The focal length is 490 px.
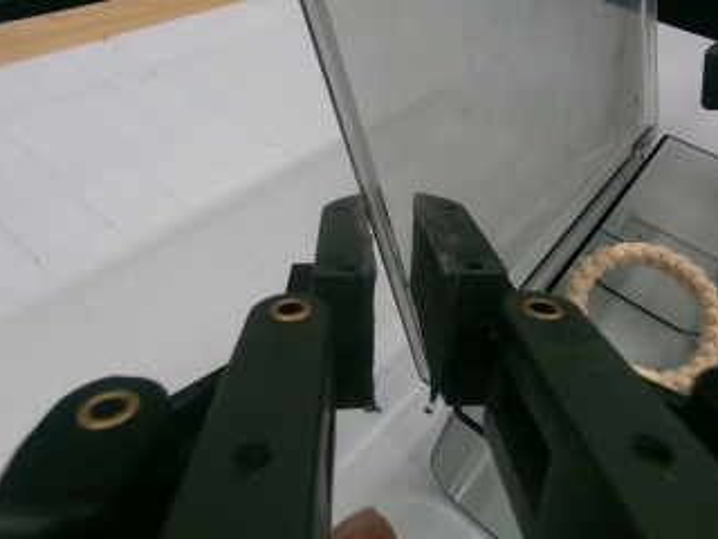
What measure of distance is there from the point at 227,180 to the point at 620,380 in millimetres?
204

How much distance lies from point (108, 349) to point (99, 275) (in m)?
0.035

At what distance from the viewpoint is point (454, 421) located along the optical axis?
6.33 inches

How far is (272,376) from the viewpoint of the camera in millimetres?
63

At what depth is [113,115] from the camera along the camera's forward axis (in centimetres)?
25.6

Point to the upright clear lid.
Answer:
[494, 124]

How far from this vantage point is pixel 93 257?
192 millimetres

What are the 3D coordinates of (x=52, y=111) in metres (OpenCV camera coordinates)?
(-0.159, -0.082, 0.253)

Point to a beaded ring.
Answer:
(658,308)

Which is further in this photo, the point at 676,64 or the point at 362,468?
the point at 676,64

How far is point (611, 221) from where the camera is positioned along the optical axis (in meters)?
0.242

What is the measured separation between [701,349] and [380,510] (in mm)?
126

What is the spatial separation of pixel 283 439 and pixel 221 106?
10.06 inches

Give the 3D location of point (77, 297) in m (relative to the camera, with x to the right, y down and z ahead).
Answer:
(-0.103, 0.010, 0.179)

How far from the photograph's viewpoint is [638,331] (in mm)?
196

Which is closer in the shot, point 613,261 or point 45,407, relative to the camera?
point 45,407

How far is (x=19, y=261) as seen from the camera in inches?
7.35

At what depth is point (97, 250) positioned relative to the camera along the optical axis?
7.67 inches

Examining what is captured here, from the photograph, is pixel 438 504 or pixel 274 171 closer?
pixel 438 504
